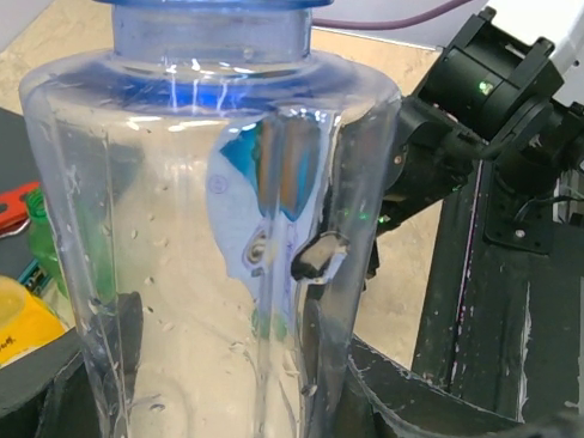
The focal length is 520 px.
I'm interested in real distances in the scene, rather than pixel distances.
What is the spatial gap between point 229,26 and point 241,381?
0.165 feet

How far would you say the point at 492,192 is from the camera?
63.0cm

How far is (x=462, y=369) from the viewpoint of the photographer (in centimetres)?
51.1

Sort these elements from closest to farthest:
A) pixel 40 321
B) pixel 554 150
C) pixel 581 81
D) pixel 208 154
pixel 208 154 → pixel 40 321 → pixel 581 81 → pixel 554 150

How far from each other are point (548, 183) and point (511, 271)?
0.370 ft

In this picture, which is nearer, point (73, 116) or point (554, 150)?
point (73, 116)

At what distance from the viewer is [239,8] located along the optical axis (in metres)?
0.064

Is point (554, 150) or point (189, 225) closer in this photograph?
point (189, 225)

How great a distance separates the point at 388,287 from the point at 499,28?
0.934ft

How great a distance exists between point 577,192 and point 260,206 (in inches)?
25.26

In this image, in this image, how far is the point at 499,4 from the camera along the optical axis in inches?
14.68

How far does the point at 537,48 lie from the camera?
0.357 meters

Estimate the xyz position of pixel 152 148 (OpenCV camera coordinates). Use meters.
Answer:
(-0.016, -0.008, 0.059)

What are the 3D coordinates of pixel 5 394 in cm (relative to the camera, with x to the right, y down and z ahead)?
(-4.4, 2.7, 7.5)

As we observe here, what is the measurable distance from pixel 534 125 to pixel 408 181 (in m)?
0.094

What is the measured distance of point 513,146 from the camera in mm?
377

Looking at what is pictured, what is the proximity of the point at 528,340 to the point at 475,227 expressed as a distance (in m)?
0.138

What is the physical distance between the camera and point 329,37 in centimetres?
82.3

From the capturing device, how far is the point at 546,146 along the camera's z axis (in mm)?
549

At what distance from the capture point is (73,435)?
0.270 feet

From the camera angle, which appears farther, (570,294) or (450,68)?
(570,294)

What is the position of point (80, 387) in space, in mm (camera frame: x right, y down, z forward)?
(-37, 29, 86)

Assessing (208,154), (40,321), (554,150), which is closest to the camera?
(208,154)
